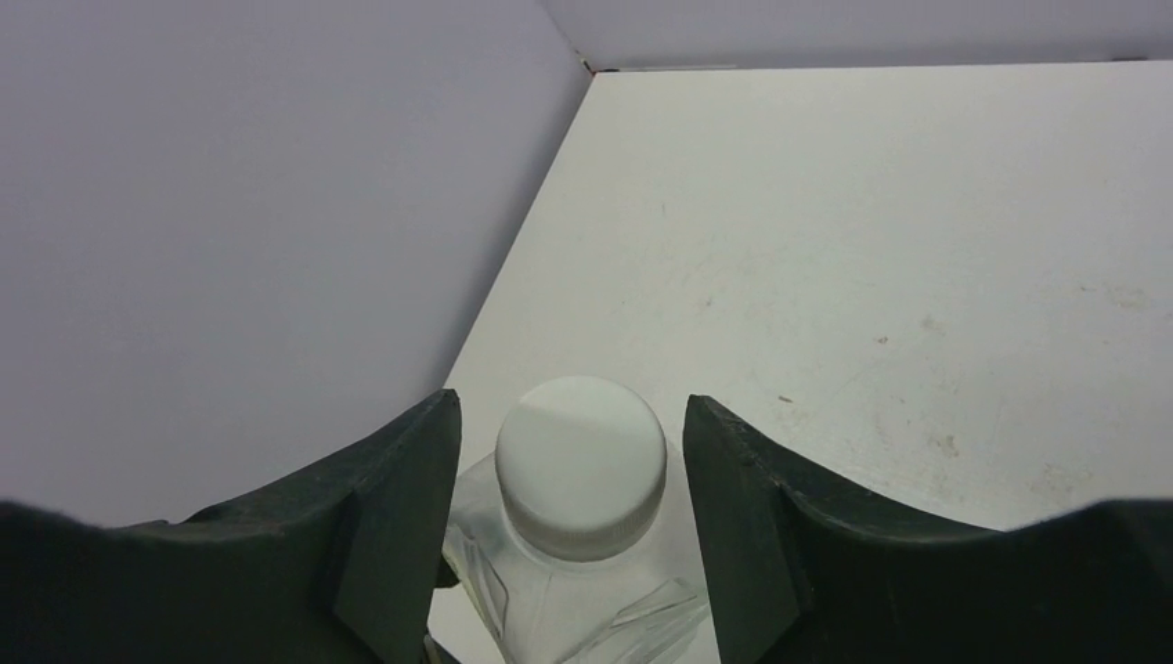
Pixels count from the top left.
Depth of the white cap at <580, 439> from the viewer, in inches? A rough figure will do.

Around 6 in.

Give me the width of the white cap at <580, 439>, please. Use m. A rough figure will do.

Around 0.04 m, I'd say.

